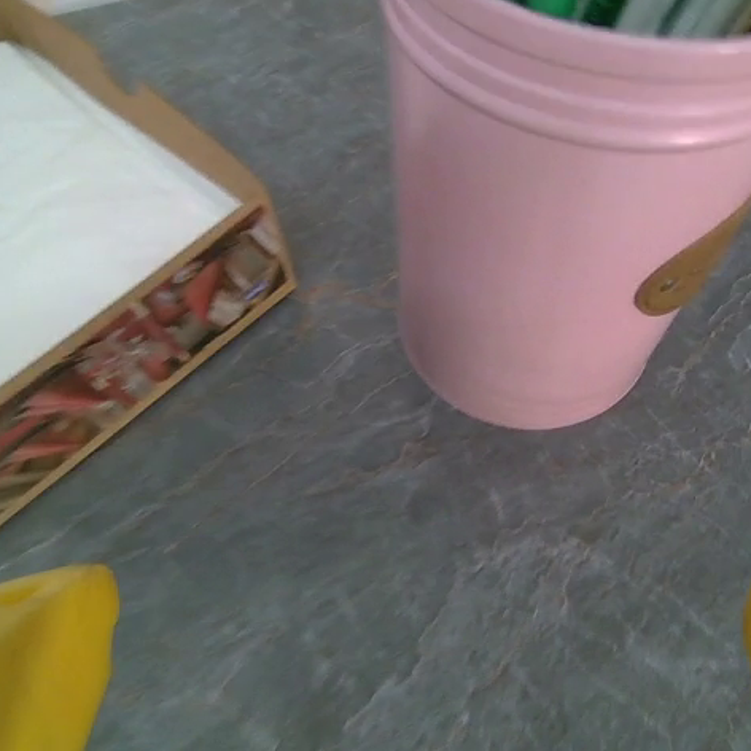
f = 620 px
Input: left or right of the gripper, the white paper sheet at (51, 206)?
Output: left
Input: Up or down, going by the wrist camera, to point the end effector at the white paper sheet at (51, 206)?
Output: up
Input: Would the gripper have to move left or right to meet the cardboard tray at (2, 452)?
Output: left
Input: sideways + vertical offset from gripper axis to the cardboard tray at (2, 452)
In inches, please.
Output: left by 5.4, down by 1.5
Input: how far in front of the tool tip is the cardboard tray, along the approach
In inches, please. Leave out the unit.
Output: 3.7
